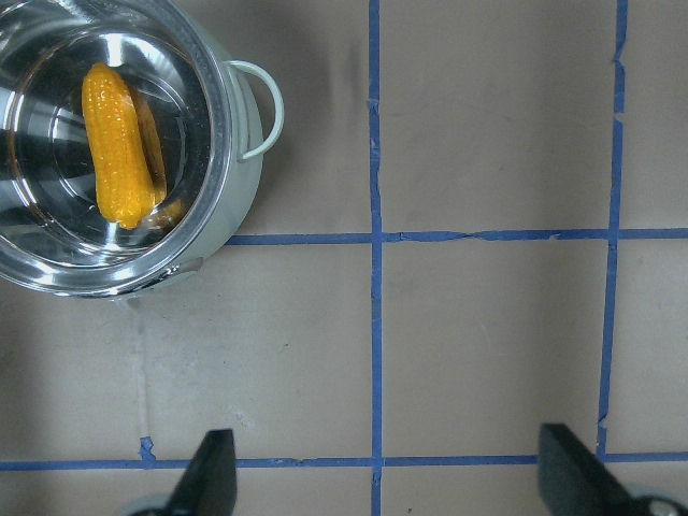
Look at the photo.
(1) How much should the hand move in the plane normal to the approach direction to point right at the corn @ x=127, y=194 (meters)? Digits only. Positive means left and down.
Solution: 0.194, -0.088
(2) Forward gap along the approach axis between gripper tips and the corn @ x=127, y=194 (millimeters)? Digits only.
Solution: 260
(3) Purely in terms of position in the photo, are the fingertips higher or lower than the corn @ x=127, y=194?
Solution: lower
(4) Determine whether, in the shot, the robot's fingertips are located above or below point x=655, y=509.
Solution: above
